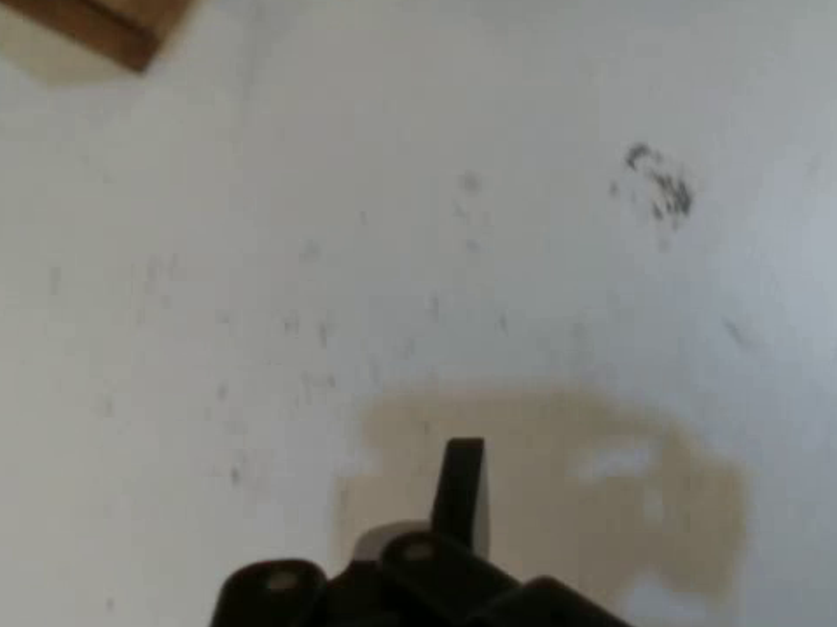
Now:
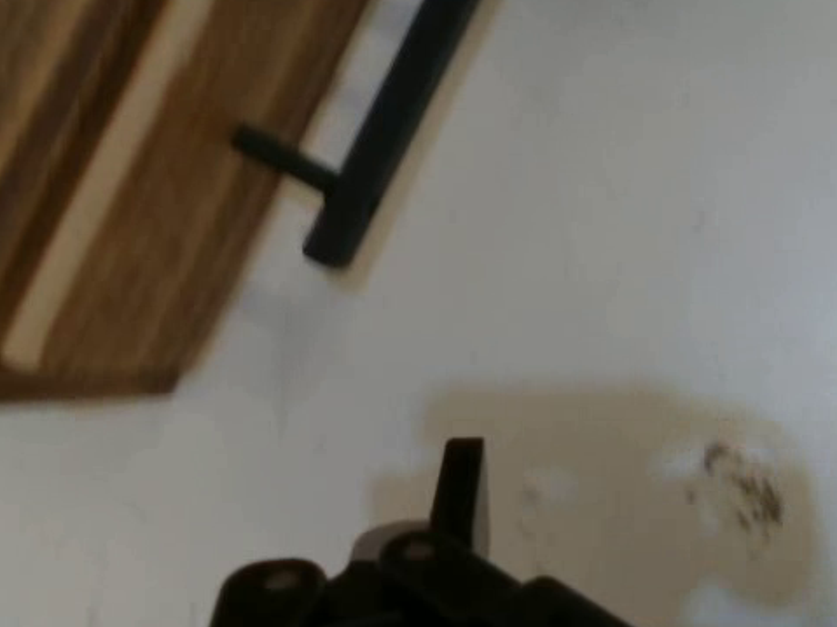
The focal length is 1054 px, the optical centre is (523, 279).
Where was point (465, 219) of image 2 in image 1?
out of view
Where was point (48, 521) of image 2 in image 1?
[17, 179]
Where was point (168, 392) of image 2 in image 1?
[140, 70]
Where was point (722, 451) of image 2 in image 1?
[644, 149]
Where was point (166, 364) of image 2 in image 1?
[145, 20]
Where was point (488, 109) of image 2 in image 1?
out of view
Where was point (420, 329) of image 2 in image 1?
[381, 25]
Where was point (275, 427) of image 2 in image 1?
[239, 106]
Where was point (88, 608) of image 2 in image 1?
[51, 260]
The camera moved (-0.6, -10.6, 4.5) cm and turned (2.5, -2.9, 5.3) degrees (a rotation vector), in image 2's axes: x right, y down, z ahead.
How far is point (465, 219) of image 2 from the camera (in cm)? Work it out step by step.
Same point in image 1: out of view, so can't triangulate
Estimated depth ≈ 42.7 cm
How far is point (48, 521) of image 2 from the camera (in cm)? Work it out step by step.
Same point in image 1: (17, 179)
Lens distortion: small
Corrected for the turn = (17, 179) rotated by (-2.5, 2.9, -5.3) degrees = (77, 270)
Disparity in y = 270 - 521 = -251 px
Pixels from centre = 270 - 279 = -9 px
Depth = (focal length · move down - pixels from centre · move ahead) / disparity = (1054 · (-10.6) - (-9) · 4.5) / (-251) = (-11172.4 - (-40.5)) / (-251) = -11131.9 / (-251) = 44.4 cm
